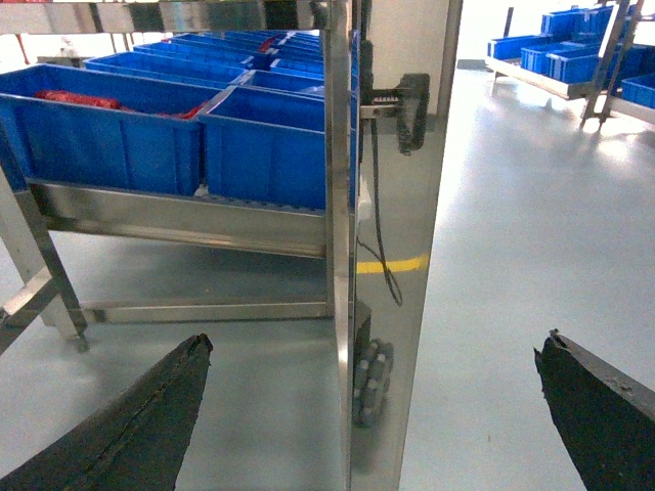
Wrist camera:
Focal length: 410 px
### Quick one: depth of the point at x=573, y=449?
Roughly 3.5 in.

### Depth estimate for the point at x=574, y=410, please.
Close to 3.4 in.

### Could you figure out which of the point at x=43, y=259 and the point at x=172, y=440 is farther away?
I'd go with the point at x=43, y=259.

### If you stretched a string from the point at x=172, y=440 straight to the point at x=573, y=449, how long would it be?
Close to 3.4 in.

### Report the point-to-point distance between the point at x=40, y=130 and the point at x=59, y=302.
Around 13.5 in.

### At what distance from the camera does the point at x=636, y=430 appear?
2.7 in or so.

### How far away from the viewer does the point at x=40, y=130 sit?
It's roughly 31.9 in from the lens.

